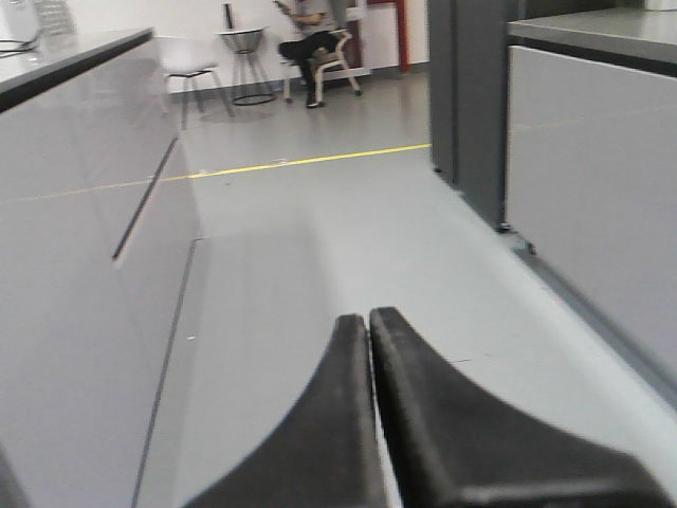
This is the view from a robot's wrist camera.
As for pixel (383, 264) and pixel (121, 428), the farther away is pixel (383, 264).
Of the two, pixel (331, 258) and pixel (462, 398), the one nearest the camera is pixel (462, 398).
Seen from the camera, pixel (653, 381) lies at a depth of one hundred twenty-two centimetres.
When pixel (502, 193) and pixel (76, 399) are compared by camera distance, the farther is pixel (502, 193).
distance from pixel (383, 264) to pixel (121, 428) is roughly one hundred thirteen centimetres
